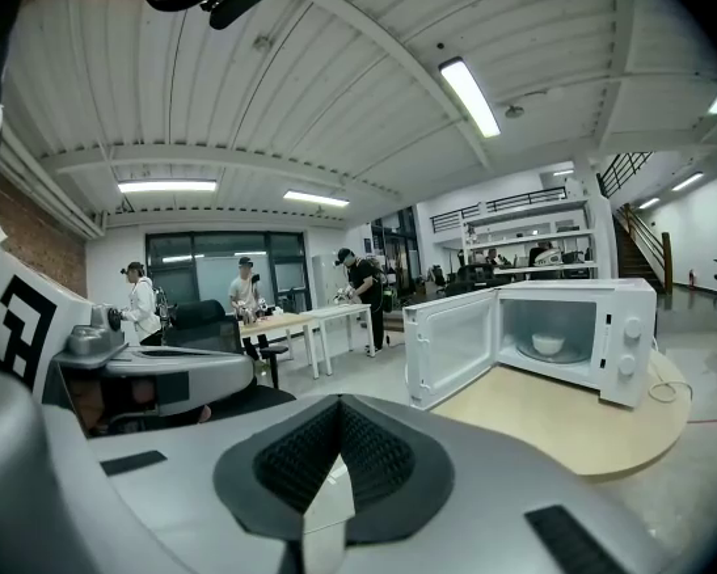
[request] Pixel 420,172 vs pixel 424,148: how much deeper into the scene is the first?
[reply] 0.69 m
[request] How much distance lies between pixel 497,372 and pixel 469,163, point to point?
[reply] 3.72 m
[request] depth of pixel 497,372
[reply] 0.52 m
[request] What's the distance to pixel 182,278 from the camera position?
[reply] 3.10 m
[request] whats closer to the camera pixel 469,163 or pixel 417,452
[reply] Pixel 417,452
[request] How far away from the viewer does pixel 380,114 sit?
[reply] 1.83 m
